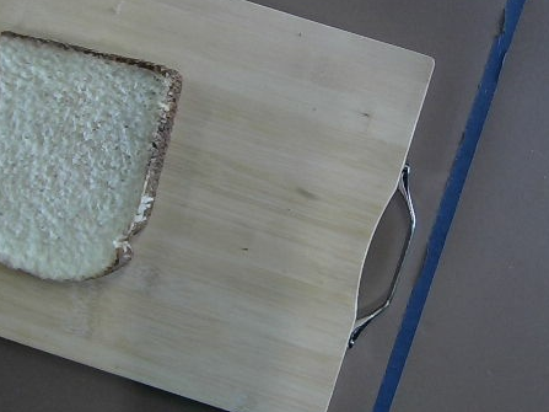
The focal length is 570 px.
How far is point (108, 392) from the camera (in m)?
0.350
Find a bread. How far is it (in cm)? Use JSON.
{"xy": [80, 117], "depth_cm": 32.5}
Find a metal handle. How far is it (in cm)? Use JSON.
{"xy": [365, 320], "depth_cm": 34.9}
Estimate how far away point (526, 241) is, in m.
0.349
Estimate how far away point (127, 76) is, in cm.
32.3
